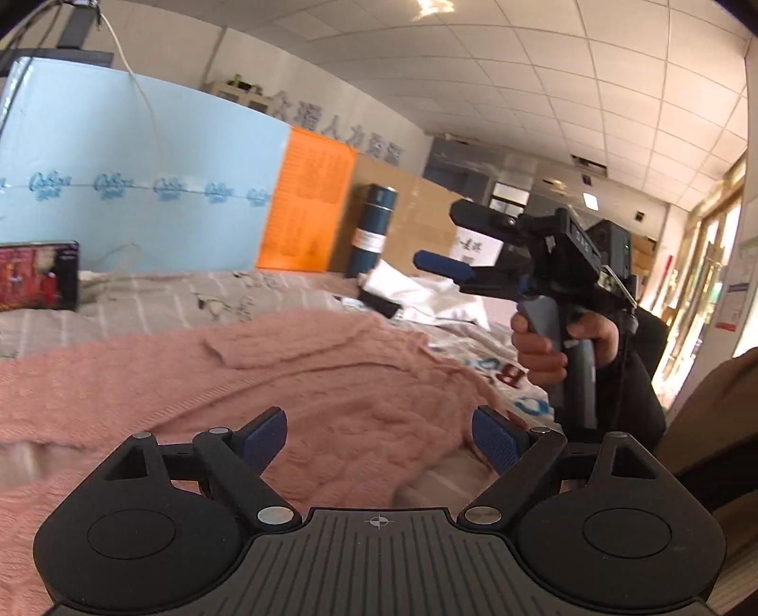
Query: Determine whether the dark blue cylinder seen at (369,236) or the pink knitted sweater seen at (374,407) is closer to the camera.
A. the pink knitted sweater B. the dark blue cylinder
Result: A. the pink knitted sweater
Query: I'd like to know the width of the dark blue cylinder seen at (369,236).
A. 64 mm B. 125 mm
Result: A. 64 mm
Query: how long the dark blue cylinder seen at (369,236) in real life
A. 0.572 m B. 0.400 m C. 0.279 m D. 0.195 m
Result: D. 0.195 m
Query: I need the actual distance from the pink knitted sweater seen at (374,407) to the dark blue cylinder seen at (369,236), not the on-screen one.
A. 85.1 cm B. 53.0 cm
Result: B. 53.0 cm
